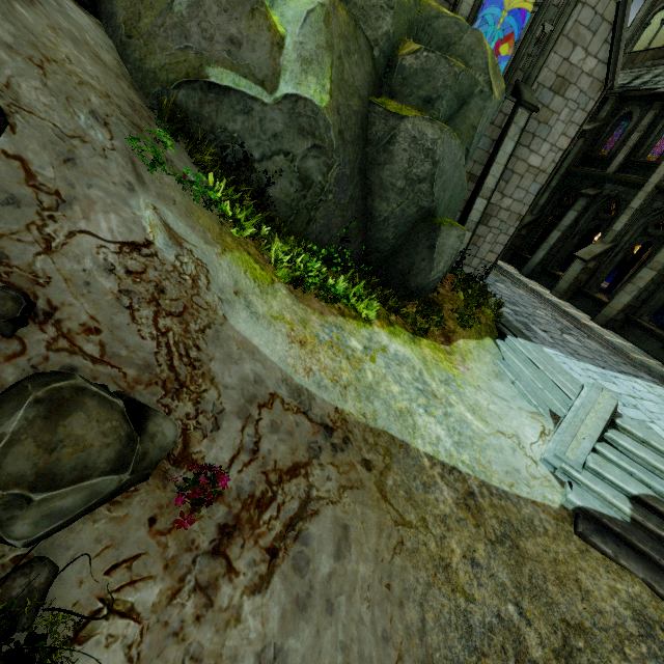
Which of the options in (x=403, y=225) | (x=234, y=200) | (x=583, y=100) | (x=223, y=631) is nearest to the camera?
(x=223, y=631)

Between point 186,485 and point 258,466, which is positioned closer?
point 186,485

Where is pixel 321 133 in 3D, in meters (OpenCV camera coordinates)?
(-0.22, -3.92, 6.55)

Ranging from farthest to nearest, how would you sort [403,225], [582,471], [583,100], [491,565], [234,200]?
[583,100], [403,225], [582,471], [234,200], [491,565]

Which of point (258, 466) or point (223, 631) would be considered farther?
point (258, 466)

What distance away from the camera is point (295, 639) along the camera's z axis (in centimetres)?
289

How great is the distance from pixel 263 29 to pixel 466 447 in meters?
8.33

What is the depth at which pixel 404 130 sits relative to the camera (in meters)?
7.44

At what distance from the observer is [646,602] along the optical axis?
4.75 m

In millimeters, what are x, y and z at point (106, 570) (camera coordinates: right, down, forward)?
(-1645, 1736, 2420)

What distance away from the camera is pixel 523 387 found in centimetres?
797

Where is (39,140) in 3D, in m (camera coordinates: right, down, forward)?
(-2.98, -1.95, 3.39)

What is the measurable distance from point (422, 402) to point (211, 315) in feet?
13.5

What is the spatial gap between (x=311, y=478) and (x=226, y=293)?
8.55 ft

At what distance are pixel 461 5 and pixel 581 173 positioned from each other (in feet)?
37.9

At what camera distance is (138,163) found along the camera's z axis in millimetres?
4336

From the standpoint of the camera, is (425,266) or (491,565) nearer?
(491,565)

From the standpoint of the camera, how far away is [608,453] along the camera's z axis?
20.9ft

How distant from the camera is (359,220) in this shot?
824 cm

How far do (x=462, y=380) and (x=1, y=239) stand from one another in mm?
7815

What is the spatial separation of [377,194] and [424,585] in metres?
7.69

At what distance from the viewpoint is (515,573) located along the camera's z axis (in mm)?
4535

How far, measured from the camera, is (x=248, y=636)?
272cm
